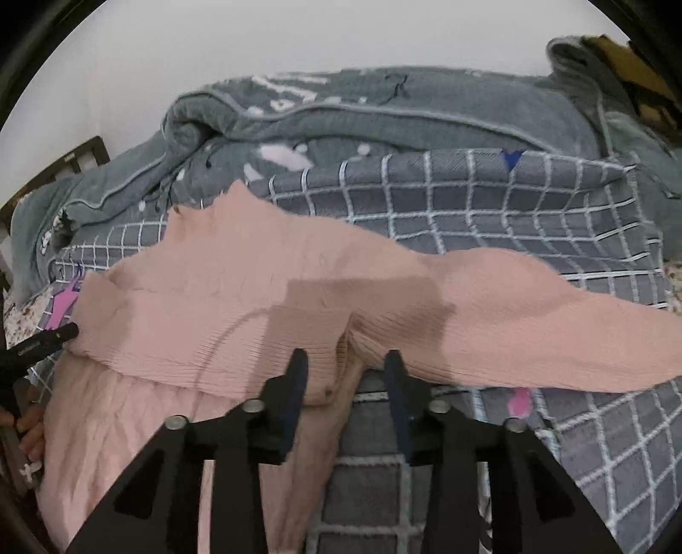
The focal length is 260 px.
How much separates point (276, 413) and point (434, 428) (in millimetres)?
47

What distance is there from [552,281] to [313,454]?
0.179 meters

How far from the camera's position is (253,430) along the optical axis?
0.214 ft

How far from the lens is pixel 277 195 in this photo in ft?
0.902

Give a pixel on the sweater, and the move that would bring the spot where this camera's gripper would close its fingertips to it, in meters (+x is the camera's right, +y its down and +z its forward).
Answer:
(239, 307), offset (-0.087, -0.023, 0.069)

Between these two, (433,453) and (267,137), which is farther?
(267,137)

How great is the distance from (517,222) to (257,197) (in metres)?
0.292

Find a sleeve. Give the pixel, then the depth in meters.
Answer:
[554,328], 0.133 meters

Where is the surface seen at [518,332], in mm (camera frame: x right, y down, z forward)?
(108, 26, 138)

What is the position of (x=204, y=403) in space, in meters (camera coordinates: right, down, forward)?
(-0.091, 0.073, 0.140)

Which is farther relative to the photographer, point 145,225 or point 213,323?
point 145,225

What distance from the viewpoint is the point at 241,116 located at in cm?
28.3

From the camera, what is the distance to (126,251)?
0.315 m

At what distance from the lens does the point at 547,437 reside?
94 mm

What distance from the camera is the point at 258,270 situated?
228 millimetres

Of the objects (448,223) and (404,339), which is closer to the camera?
(404,339)

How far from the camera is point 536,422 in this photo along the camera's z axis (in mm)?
104

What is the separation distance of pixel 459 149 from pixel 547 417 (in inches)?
9.46

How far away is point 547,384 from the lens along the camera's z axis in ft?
0.370
